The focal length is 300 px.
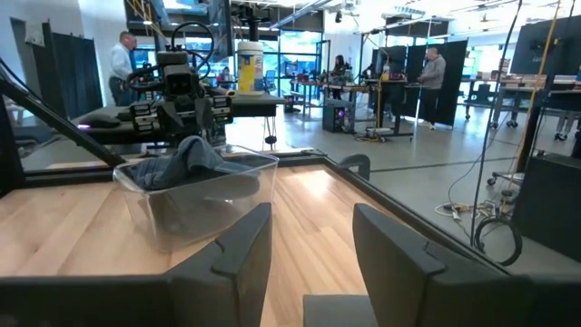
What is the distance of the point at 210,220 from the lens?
451 millimetres

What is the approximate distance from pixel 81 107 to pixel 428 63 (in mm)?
5214

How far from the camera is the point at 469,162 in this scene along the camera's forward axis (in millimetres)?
3763

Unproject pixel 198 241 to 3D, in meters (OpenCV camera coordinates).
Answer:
(-0.139, 0.118, 0.453)

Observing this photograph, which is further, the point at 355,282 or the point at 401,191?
the point at 401,191

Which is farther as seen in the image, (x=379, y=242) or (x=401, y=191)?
(x=401, y=191)

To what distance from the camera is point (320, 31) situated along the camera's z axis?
18.407 feet

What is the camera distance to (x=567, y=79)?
2.188 m

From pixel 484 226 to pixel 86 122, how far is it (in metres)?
2.361

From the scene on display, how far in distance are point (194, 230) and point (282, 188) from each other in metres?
0.262

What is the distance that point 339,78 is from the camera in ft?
16.264

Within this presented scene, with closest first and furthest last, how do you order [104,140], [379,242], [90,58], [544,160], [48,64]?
1. [379,242]
2. [104,140]
3. [544,160]
4. [48,64]
5. [90,58]

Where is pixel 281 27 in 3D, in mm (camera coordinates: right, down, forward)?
(-127, -2598, 5587)

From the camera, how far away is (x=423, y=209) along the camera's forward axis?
250.2 cm

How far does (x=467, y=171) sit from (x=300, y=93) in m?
3.224

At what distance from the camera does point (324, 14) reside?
5576 millimetres

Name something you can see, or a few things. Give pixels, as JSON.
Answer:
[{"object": "transparent bin", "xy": [201, 209]}]

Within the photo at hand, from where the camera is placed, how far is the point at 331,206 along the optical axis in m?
0.578
